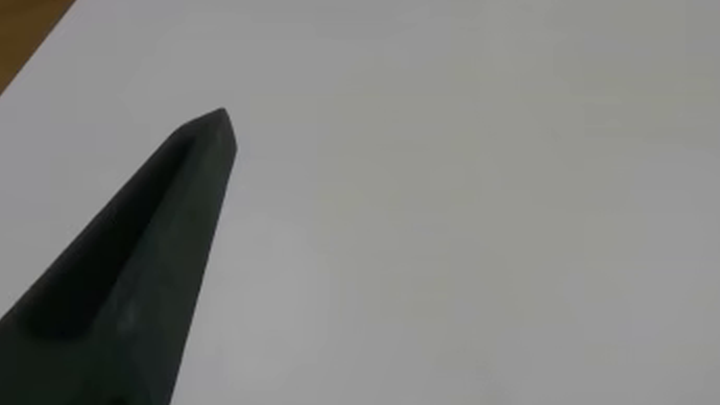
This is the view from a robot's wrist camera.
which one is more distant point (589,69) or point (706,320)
point (589,69)

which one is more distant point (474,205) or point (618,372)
point (474,205)

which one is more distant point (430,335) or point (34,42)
point (34,42)

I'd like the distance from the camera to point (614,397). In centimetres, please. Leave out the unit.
23.1

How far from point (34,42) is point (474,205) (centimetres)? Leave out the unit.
174.8

